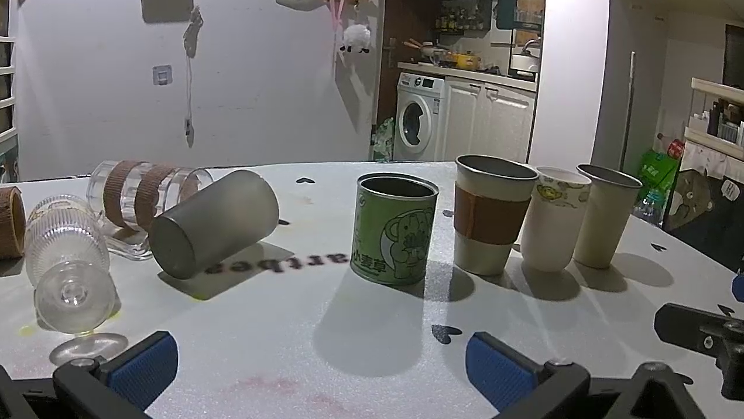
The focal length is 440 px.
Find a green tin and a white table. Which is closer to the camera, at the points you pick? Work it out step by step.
Green tin: pixel (394, 237), depth ≈ 36.4 cm
White table: pixel (300, 368), depth ≈ 27.3 cm
Depths: 27.3 < 36.4
Answer: white table
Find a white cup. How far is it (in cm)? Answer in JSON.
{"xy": [553, 216], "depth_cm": 38.2}
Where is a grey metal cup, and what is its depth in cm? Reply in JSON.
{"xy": [212, 231], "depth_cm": 36.2}
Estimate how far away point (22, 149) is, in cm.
107.1
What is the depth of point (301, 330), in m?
0.312
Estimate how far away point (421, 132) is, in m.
3.058
